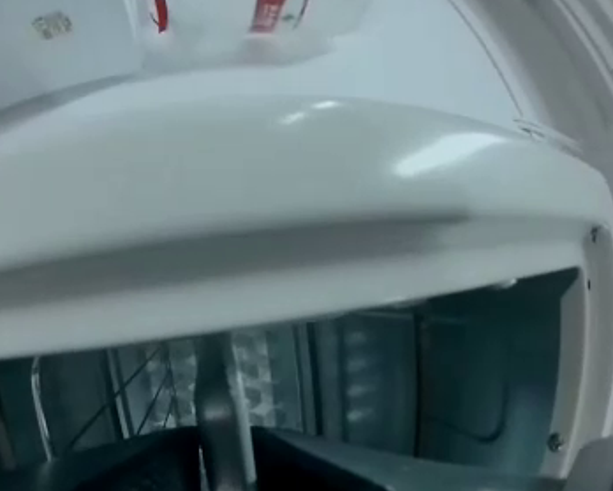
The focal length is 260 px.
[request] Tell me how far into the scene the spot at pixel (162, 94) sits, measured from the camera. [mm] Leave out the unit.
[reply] 459
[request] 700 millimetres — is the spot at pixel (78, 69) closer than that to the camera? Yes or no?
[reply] yes
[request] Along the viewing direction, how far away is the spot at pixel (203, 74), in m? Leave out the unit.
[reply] 0.498
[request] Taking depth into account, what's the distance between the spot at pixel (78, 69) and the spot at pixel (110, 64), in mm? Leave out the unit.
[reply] 65
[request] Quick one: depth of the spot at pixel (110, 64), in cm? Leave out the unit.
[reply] 39.5
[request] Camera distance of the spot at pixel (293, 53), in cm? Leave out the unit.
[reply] 57.3
